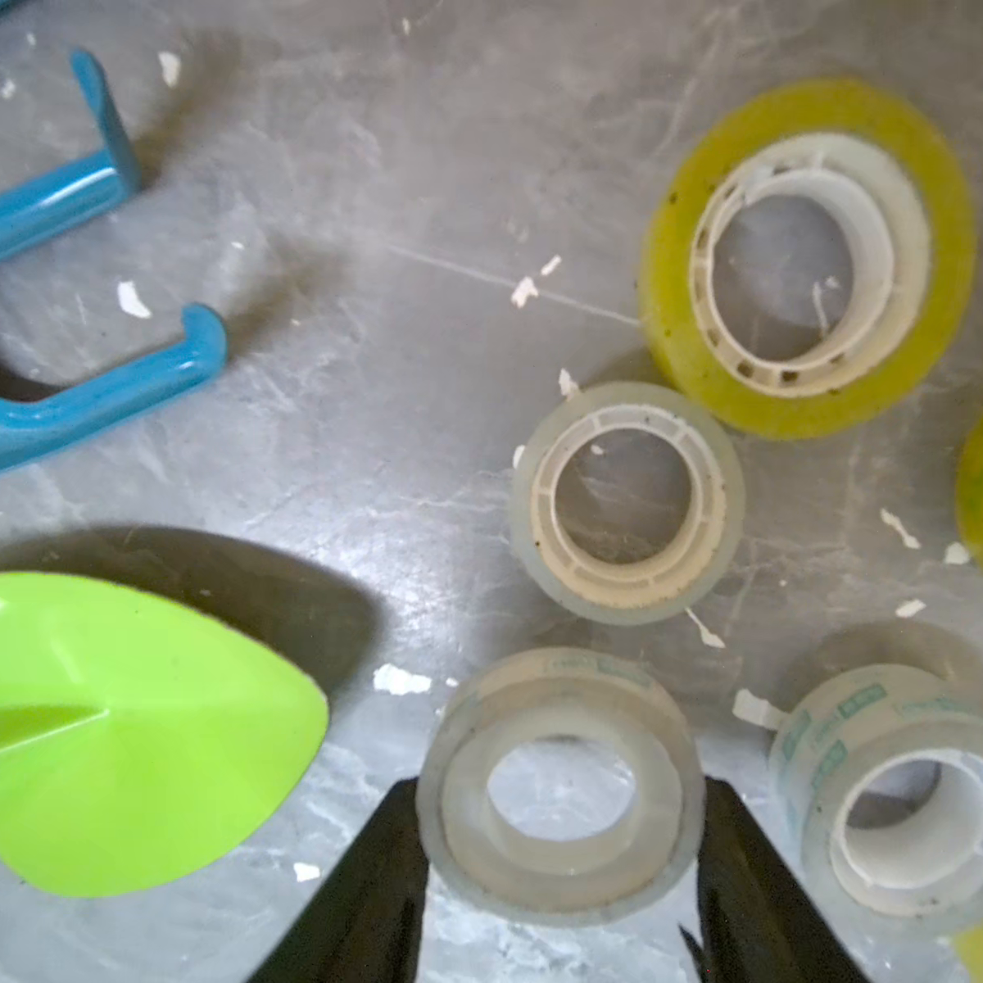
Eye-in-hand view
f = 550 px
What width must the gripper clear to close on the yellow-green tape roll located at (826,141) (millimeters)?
I'd put it at 48 mm.
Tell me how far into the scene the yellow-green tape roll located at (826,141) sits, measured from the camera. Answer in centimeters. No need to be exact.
The yellow-green tape roll located at (826,141) sits about 8 cm away.
